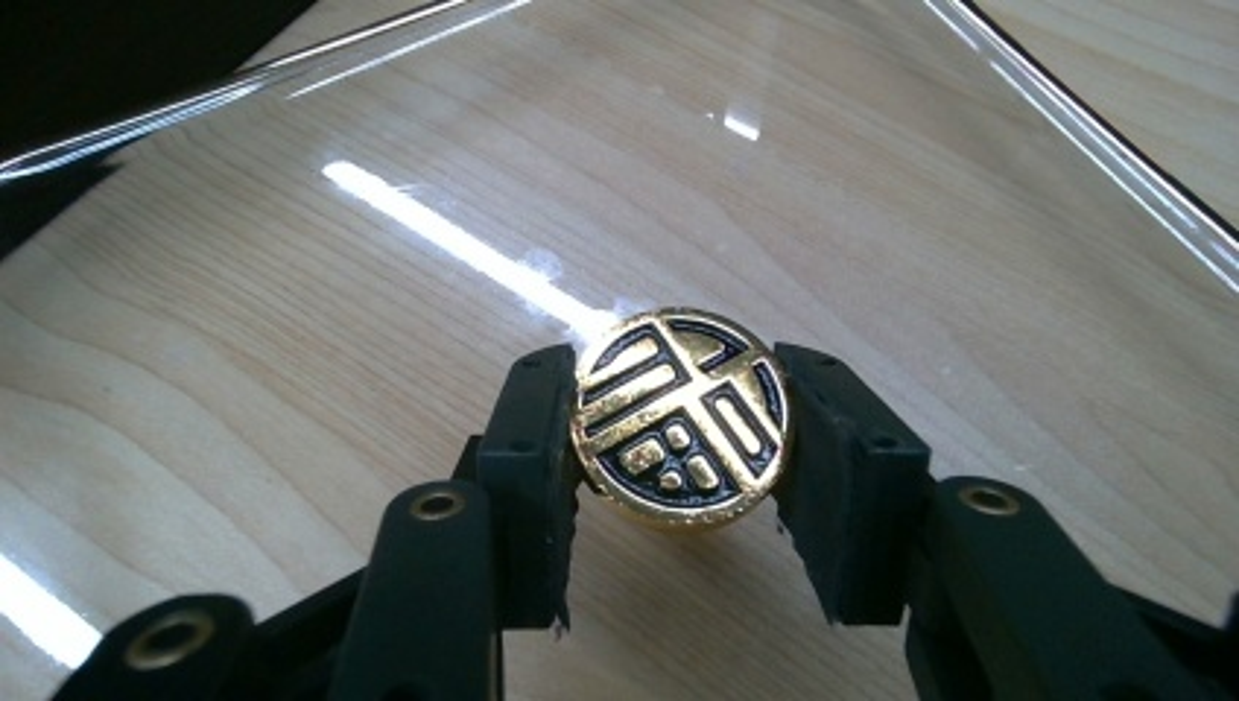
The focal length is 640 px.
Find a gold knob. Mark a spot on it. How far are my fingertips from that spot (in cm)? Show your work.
Where the fingertips would meet: pixel (668, 387), depth ≈ 11.2 cm
Gold knob: pixel (682, 422), depth ≈ 8.8 cm
Forward = object depth - fingertip depth = 8.8 - 11.2 = -2.4 cm
Right of the fingertips ≈ 0.0 cm
Down from the fingertips ≈ 0.3 cm
Total distance = √(forward² + right² + down²) = √((-2.4)² + 0.0² + 0.3²) = 2.4 cm
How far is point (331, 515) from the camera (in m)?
0.131
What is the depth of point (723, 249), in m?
0.154
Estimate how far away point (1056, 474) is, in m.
0.133
